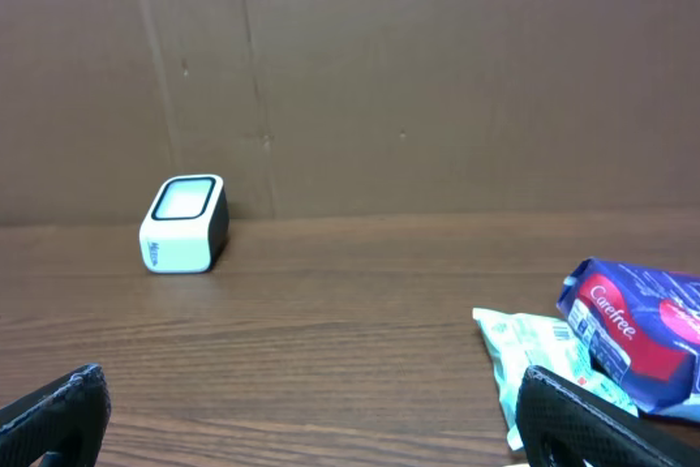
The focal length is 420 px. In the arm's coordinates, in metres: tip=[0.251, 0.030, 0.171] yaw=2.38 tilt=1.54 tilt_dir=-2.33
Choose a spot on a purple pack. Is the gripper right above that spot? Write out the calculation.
Purple pack: at (648, 315)
Spot straight below the gripper: below the image
Error right in the image ≈ 0.202 m
Error up in the image ≈ 0.145 m
Image right, in the arm's axes = (cos(yaw), sin(yaw)) = (cos(2.38), sin(2.38)) = (-0.724, 0.690)
Image up, in the arm's axes = (-sin(yaw), cos(yaw)) = (-0.690, -0.724)
Move = error right × image right + error up × image up = 0.202 × (-0.724, 0.690) + 0.145 × (-0.690, -0.724) = (-0.246, 0.034) m
Target = tip + move = (0.251, 0.030) + (-0.246, 0.034) = (0.005, 0.064) m
Length of the move = √((-0.246)² + 0.034²) = 0.248 m
Lined up (within 0.02 m)? 0.248 ≥ 0.02, so no
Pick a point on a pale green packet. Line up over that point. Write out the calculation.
Pale green packet: at (529, 339)
Spot straight below the gripper: below the image
Error right in the image ≈ 0.152 m
Error up in the image ≈ 0.185 m
Image right, in the arm's axes = (cos(yaw), sin(yaw)) = (cos(2.38), sin(2.38)) = (-0.724, 0.690)
Image up, in the arm's axes = (-sin(yaw), cos(yaw)) = (-0.690, -0.724)
Move = error right × image right + error up × image up = 0.152 × (-0.724, 0.690) + 0.185 × (-0.690, -0.724) = (-0.238, -0.029) m
Target = tip + move = (0.251, 0.030) + (-0.238, -0.029) = (0.013, 0.001) m
Length of the move = √((-0.238)² + (-0.029)²) = 0.240 m
Lined up before the move (within 0.02 m)? 0.240 ≥ 0.02, so no
